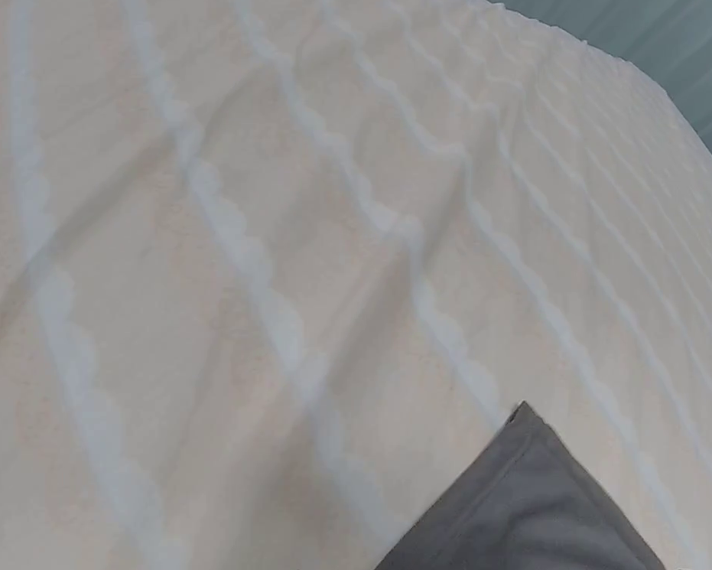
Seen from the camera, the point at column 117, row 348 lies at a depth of 0.15 meters.
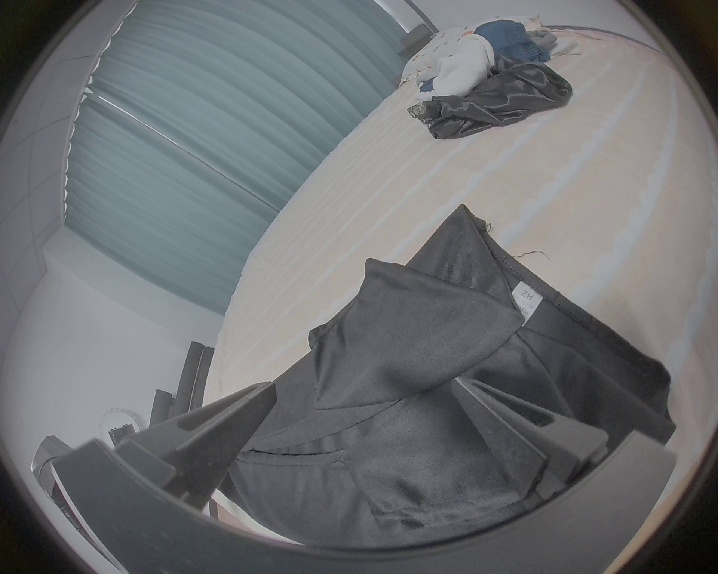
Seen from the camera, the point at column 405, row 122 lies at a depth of 0.41 meters.
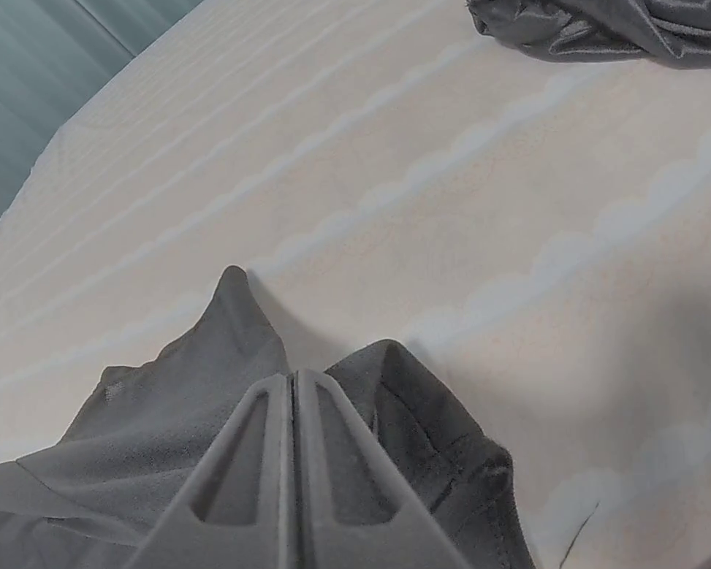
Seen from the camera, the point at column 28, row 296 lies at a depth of 0.40 meters.
